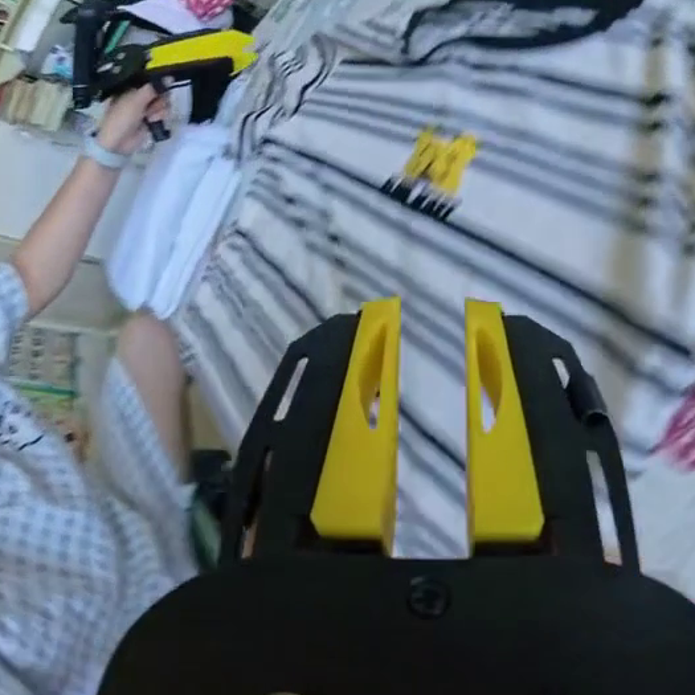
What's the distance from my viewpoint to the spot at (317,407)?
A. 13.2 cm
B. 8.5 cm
B

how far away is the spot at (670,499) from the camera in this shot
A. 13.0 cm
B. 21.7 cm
A

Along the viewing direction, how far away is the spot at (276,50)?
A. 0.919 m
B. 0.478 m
B

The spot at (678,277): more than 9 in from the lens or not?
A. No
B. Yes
A

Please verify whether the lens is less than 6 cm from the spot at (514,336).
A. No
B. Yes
A

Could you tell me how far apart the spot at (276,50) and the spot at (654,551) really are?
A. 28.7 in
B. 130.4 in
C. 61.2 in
A

